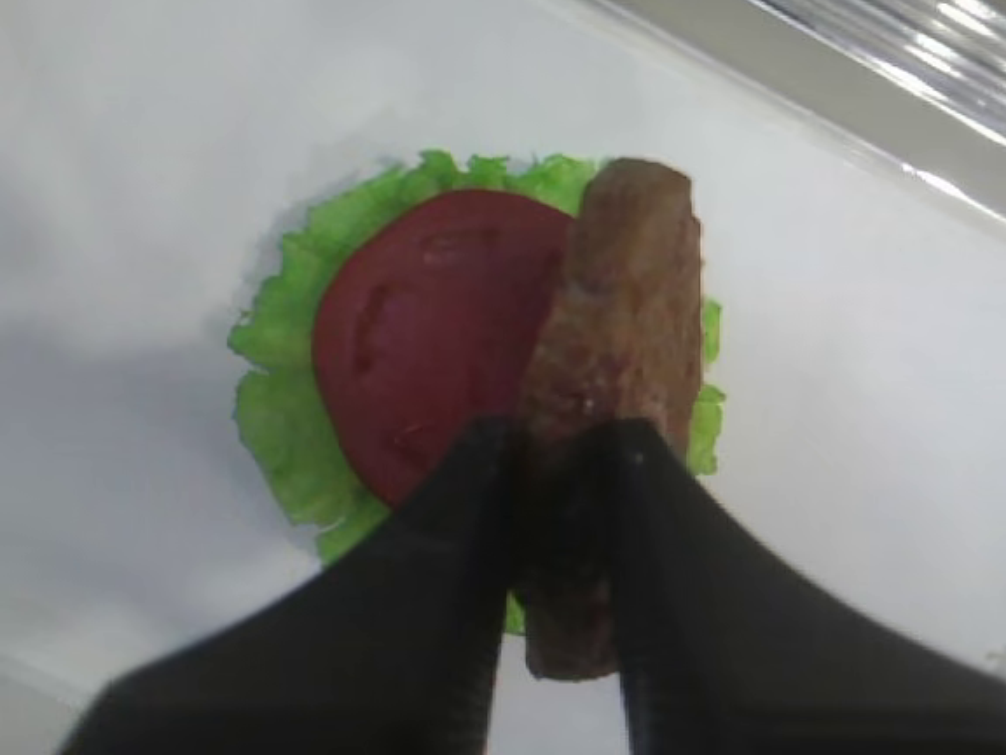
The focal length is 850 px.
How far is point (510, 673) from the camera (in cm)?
23.7
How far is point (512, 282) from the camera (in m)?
0.205
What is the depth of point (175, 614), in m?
0.228
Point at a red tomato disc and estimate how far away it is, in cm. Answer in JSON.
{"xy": [428, 322], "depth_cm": 20.3}
